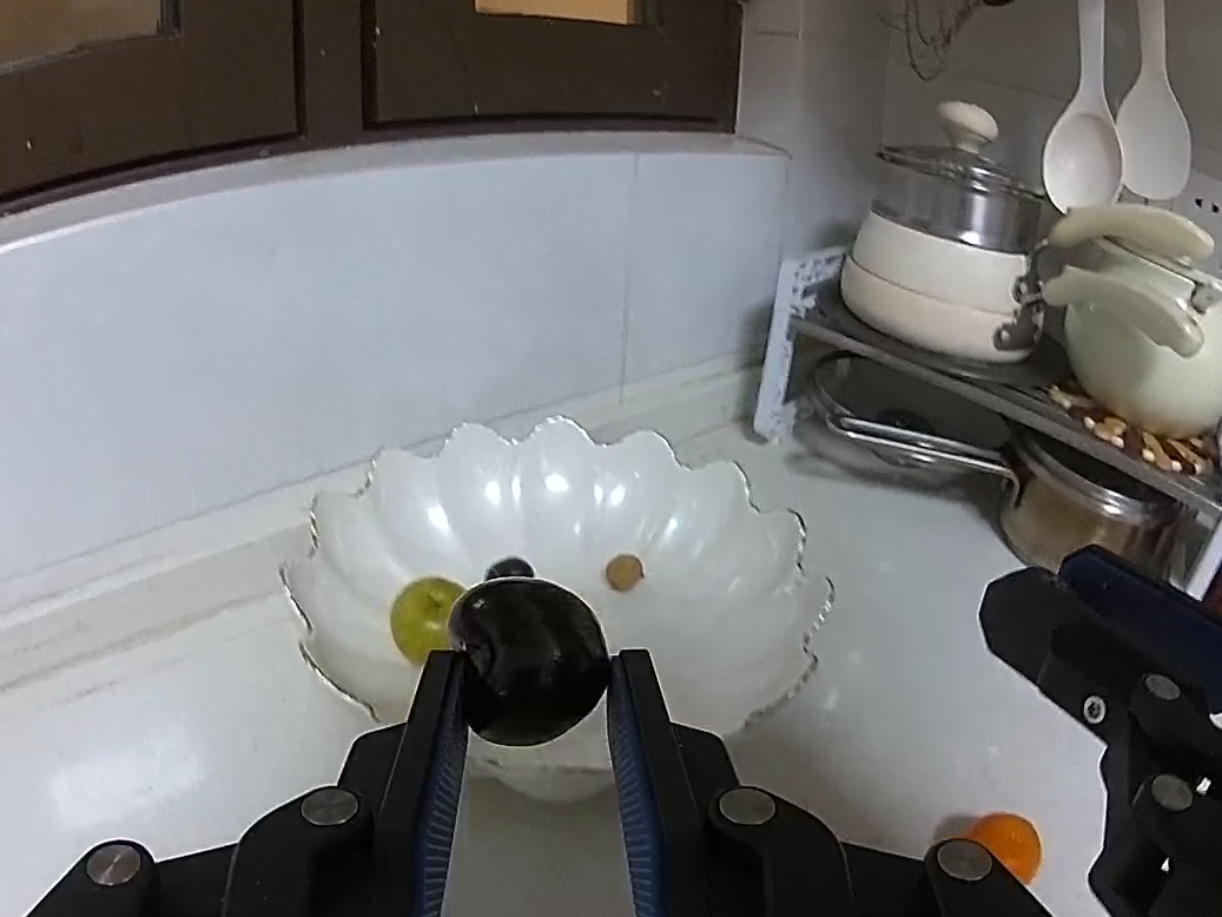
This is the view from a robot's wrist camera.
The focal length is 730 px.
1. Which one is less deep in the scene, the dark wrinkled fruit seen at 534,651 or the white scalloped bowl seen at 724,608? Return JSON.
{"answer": "dark wrinkled fruit"}
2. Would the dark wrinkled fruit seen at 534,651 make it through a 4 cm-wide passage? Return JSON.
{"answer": true}
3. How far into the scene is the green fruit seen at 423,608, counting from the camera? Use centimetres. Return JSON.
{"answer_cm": 36.5}
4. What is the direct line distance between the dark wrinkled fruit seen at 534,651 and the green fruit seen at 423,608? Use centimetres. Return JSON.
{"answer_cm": 25.8}
